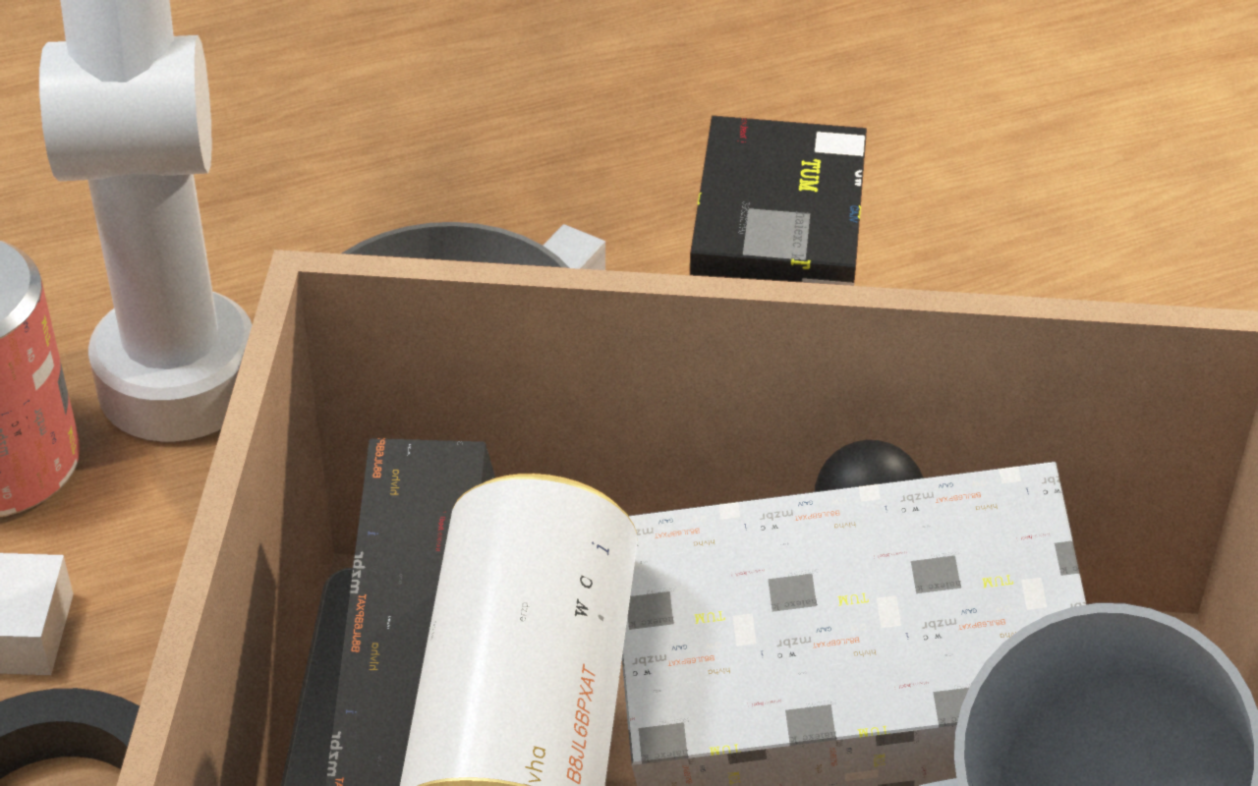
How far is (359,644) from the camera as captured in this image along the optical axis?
0.822 meters

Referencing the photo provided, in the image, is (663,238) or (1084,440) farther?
(663,238)

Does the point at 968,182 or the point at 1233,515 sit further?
the point at 968,182

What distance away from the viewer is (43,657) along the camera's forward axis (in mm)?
960

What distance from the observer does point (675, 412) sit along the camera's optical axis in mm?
933

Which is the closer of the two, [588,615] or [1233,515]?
[588,615]

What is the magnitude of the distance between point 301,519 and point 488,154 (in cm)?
33.8

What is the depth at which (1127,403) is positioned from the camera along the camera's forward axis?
35.73 inches

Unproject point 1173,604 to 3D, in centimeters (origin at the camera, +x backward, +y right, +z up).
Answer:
(-99.0, 23.4, -9.1)

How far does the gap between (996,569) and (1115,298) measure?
367 mm

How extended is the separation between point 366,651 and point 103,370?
0.954 feet

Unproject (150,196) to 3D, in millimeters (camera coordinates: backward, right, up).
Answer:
(-979, -203, 84)

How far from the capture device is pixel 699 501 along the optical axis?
96.9 cm

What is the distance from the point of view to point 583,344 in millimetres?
910

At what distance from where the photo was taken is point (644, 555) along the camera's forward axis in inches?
32.47

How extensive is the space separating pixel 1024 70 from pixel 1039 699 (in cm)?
58.3

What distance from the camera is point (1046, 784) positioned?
2.506 feet
